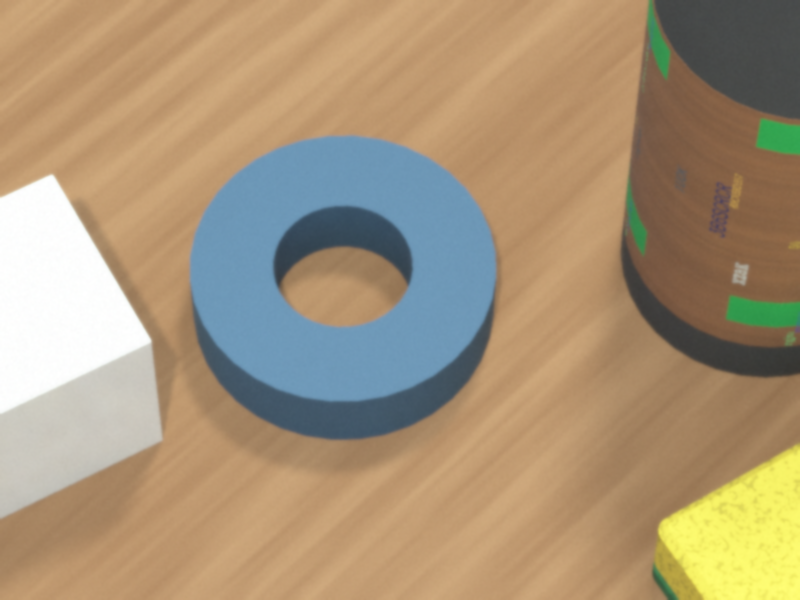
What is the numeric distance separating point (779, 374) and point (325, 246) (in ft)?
0.362

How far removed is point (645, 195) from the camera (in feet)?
2.607

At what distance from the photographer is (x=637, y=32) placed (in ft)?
2.864

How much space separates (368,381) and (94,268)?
68mm

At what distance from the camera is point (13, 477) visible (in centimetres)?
79.4

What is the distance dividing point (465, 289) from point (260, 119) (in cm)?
7.8

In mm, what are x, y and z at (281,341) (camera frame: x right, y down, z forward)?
(-27, 9, 809)

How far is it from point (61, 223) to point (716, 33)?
0.525ft

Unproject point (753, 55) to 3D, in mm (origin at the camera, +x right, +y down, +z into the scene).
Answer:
(71, -49, 715)

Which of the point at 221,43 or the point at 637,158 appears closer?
the point at 637,158

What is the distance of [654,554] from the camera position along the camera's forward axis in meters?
0.804

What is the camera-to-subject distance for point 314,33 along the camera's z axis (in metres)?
0.872

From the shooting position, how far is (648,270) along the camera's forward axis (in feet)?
2.673

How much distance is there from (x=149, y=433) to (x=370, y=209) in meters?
0.073

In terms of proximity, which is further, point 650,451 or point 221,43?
point 221,43

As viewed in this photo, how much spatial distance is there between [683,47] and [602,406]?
118 millimetres

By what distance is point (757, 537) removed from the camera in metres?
0.779

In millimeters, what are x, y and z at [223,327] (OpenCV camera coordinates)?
(-40, 6, 810)

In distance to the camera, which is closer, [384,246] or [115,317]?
[115,317]

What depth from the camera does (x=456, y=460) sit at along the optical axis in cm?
81.6

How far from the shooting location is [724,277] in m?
0.791
